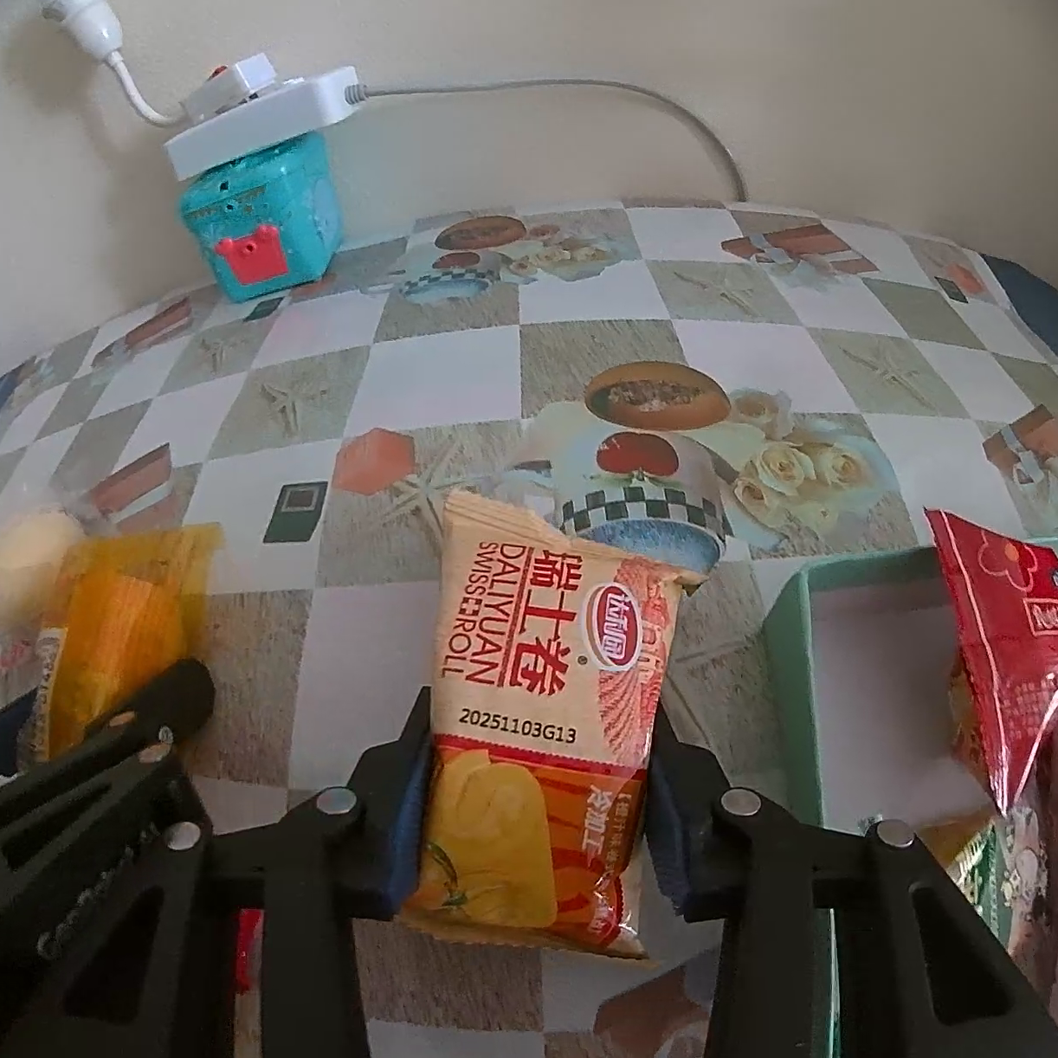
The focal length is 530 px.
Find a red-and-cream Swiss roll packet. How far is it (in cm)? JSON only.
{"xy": [553, 628], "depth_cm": 10.2}
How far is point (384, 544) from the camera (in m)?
0.16
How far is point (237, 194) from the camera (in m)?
0.20
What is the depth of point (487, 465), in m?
0.18
